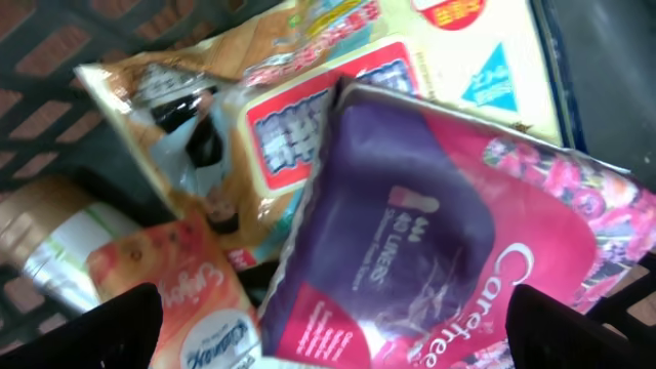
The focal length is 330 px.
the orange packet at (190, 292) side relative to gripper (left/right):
Left.
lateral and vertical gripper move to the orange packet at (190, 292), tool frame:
0.06 metres left / 0.04 metres down.
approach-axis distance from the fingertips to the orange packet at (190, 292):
0.04 metres.
